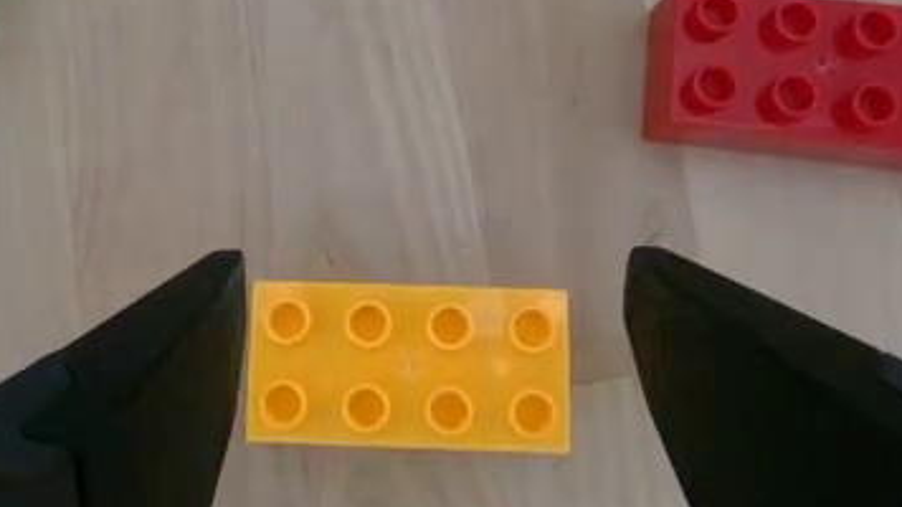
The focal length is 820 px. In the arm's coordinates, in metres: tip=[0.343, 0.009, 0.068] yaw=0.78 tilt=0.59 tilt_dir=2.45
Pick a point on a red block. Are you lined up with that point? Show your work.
Red block: pixel (796, 74)
Spot straight below the gripper: (422, 297)
Gap right in the image ≈ 0.077 m
Gap up in the image ≈ 0.044 m
Image right, in the arm's axes = (cos(yaw), sin(yaw)) = (cos(0.78), sin(0.78)) = (0.711, 0.703)
Image up, in the arm's axes = (-sin(yaw), cos(yaw)) = (-0.703, 0.711)
Move = gap right × image right + gap up × image up = 0.077 × (0.711, 0.703) + 0.044 × (-0.703, 0.711) = (0.024, 0.085) m
Target = tip + move = (0.343, 0.009) + (0.024, 0.085) = (0.367, 0.094) m
Distance to move = √(0.024² + 0.085²) = 0.088 m
Lined up (within 0.02 m)? 0.088 ≥ 0.02, so no
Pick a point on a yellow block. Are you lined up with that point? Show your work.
Yellow block: pixel (391, 366)
Spot straight below the gripper: (422, 297)
Gap right in the image ≈ -0.006 m
Gap up in the image ≈ -0.013 m
Image right, in the arm's axes = (cos(yaw), sin(yaw)) = (cos(0.78), sin(0.78)) = (0.711, 0.703)
Image up, in the arm's axes = (-sin(yaw), cos(yaw)) = (-0.703, 0.711)
Move = gap right × image right + gap up × image up = -0.006 × (0.711, 0.703) + (-0.013) × (-0.703, 0.711) = (0.005, -0.013) m
Target = tip + move = (0.343, 0.009) + (0.005, -0.013) = (0.348, -0.004) m
Distance to move = √(0.005² + (-0.013)²) = 0.014 m
Lined up (within 0.02 m)? 0.014 < 0.02, so yes
